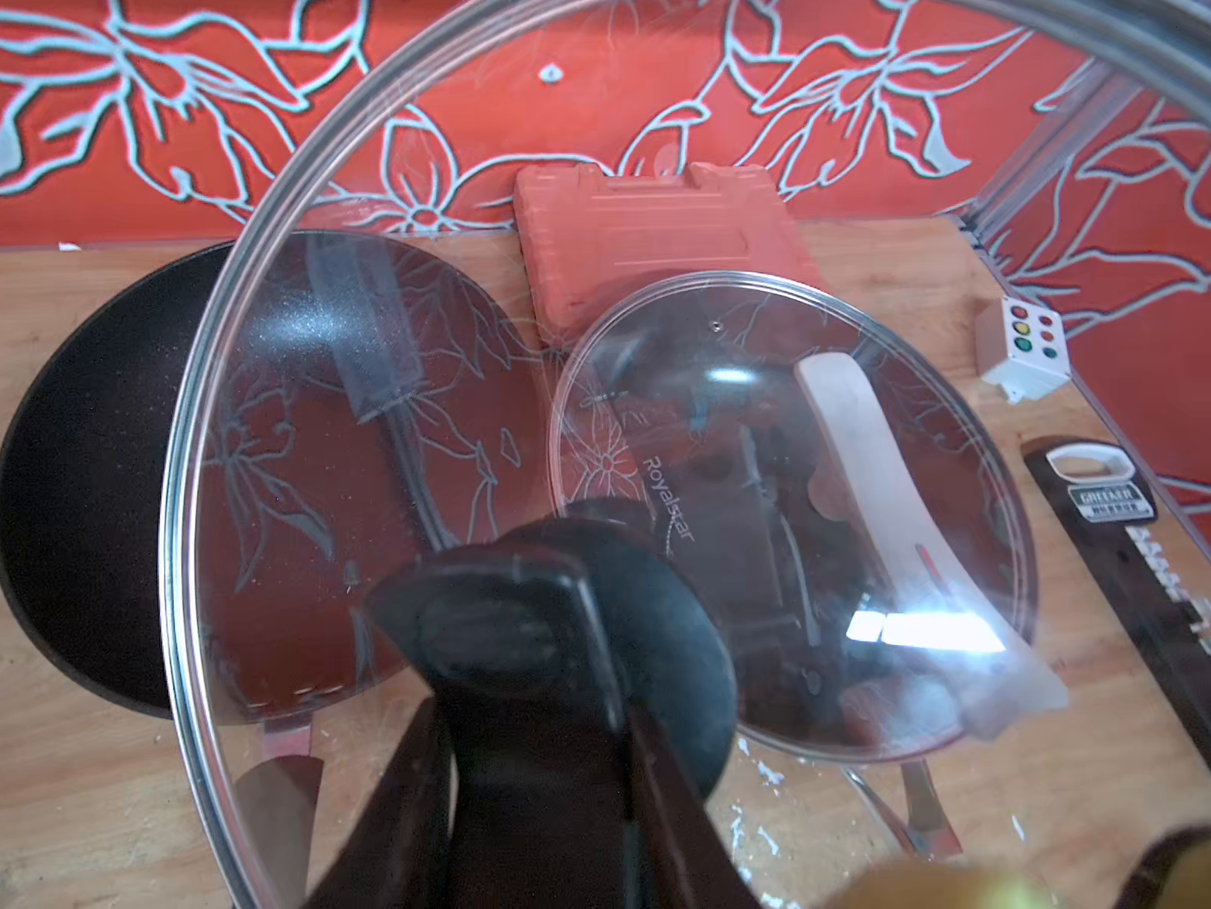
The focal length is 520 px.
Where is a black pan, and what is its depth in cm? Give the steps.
Position in the image: (86, 504)
Edges: (71, 679), (120, 292)
Size in the image = sqrt((120 - 71)^2 + (679 - 292)^2) = 390 px
True size: about 23.2 cm
Depth = focal length * true size / size in the image = 520 * 23.2 / 390 = 30.9 cm
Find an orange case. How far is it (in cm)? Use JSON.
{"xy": [656, 223], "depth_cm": 49.4}
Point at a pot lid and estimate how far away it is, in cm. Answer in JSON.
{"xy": [664, 143], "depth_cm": 51.7}
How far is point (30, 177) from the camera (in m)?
0.421
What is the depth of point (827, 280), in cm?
53.7
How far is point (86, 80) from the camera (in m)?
0.379
